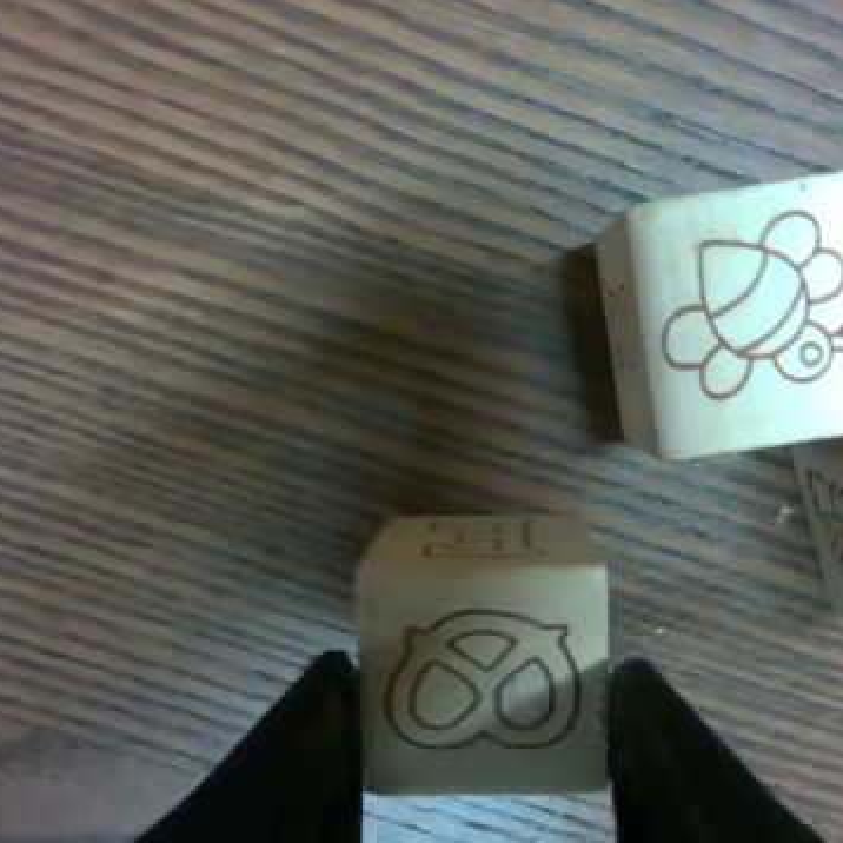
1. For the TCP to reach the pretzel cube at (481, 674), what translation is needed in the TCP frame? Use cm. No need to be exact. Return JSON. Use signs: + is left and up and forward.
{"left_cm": 0, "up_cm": 1, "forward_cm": -1}
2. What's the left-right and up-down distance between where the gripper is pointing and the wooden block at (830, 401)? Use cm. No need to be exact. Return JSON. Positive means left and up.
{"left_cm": -4, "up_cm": 4}
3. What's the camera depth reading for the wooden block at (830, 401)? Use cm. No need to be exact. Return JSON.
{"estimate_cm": 9}
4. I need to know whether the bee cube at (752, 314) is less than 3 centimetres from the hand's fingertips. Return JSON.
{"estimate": false}
